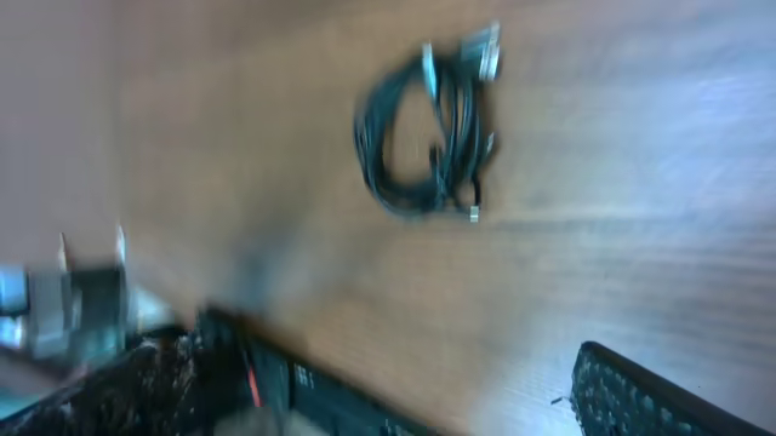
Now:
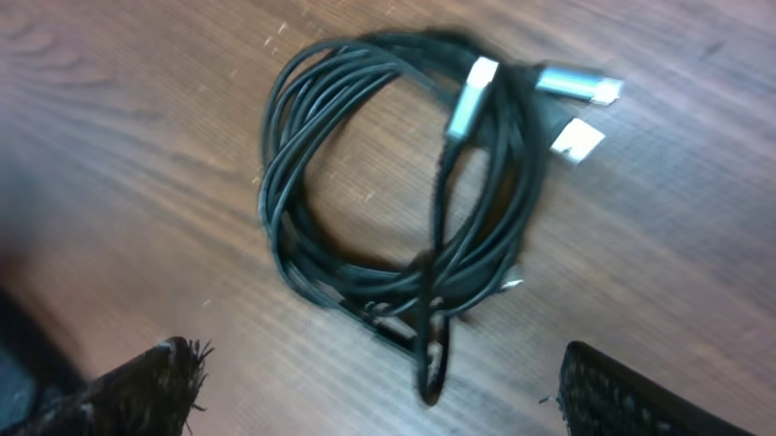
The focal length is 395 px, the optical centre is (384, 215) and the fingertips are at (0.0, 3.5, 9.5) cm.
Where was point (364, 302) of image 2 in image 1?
[427, 196]
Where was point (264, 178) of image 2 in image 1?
[361, 164]
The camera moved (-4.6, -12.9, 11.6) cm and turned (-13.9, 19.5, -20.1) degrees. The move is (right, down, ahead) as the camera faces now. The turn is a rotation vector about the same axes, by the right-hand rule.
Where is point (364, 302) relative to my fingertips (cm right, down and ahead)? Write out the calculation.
Match in image 1: (427, 196)
Lens distortion: small
With the camera's turn undone = (427, 196) rotated by (13.9, -19.5, 20.1) degrees = (314, 89)
Disparity in y = 89 - 302 = -213 px
Pixels from centre = 89 - 215 = -126 px
Depth = (focal length * move down - pixels from centre * move ahead) / disparity = (395 * (-12.9) - (-126) * 11.6) / (-213) = (-5095.5 - (-1461.6)) / (-213) = -3633.9 / (-213) = 17.1 cm
Right of the camera = (x - centre x) * depth / focal length = (364 - 384) * 17.1 / 395 = -0.9 cm
Down from the camera = (y - centre y) * depth / focal length = (302 - 215) * 17.1 / 395 = 3.8 cm
From the fingertips = (right, down, depth) - fingertips = (-0.9, 3.8, 17.1) - (0.0, 3.5, 9.5) = (-0.9, 0.3, 7.6) cm
Would closing now pinch that exact spot? no
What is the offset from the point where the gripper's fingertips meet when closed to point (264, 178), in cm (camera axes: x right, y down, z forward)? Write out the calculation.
Match in image 1: (361, 164)
Lens distortion: small
With the camera's turn undone = (361, 164) rotated by (13.9, -19.5, 20.1) degrees = (255, 23)
Disparity in y = 23 - 178 = -155 px
Pixels from centre = 23 - 215 = -192 px
Depth = (focal length * move down - pixels from centre * move ahead) / disparity = (395 * (-12.9) - (-192) * 11.6) / (-155) = (-5095.5 - (-2227.2)) / (-155) = -2868.3 / (-155) = 18.5 cm
Right of the camera = (x - centre x) * depth / focal length = (264 - 384) * 18.5 / 395 = -5.6 cm
Down from the camera = (y - centre y) * depth / focal length = (178 - 215) * 18.5 / 395 = -1.7 cm
From the fingertips = (right, down, depth) - fingertips = (-5.6, -1.7, 18.5) - (0.0, 3.5, 9.5) = (-5.6, -5.2, 9.0) cm
Would closing now pinch that exact spot? no
